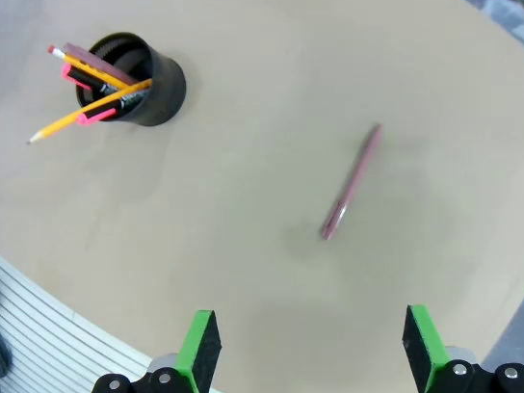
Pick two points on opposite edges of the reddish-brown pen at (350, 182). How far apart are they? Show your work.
Real span ≈ 14.2 cm
Endpoints: (323, 239), (380, 124)
Apparent span = √((380 - 323)² + (239 - 124)²) = 128 px
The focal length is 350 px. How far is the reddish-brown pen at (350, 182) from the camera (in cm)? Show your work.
Distance from the camera = focal length × real span / apparent span = 350 × 14.2 / 128 = 38.8 cm
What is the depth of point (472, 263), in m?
0.408
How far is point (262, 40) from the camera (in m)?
0.347
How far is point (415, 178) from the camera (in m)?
0.384
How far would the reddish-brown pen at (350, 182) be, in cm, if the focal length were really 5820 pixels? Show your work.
Distance from the camera = focal length × real span / apparent span = 5820 × 14.2 / 128 = 645.7 cm
